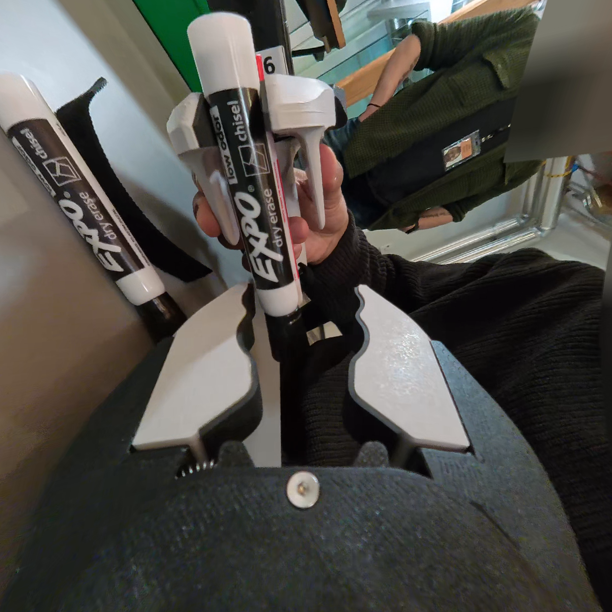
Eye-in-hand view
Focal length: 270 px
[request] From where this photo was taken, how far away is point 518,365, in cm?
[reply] 26.0 centimeters.
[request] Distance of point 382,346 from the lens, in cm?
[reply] 8.8 centimeters.
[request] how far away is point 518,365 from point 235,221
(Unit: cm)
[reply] 28.7 centimeters.
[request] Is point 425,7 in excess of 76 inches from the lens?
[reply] Yes.
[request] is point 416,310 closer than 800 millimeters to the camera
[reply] Yes.
